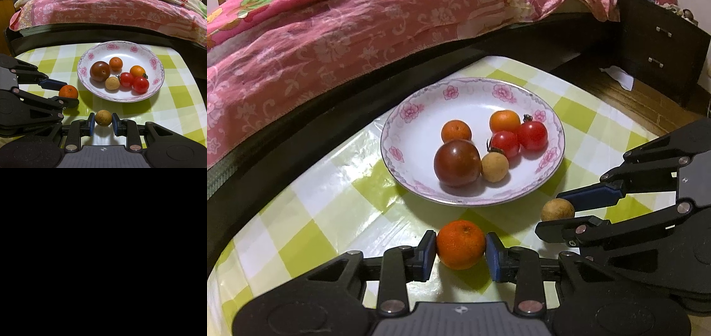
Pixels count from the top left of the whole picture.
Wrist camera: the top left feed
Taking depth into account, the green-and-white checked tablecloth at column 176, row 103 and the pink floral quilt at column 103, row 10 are 29.9 cm apart.
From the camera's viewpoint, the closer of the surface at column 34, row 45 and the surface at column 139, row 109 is the surface at column 139, row 109.
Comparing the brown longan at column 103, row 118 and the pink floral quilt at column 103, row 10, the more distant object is the pink floral quilt.
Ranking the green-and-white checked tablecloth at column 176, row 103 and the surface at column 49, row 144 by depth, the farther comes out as the green-and-white checked tablecloth at column 176, row 103.
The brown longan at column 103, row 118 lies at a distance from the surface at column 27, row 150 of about 9.9 cm.
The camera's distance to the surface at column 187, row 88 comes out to 20.7 cm.
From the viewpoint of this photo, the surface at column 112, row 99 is 16.7 cm away.
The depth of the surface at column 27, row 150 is 4.2 cm.
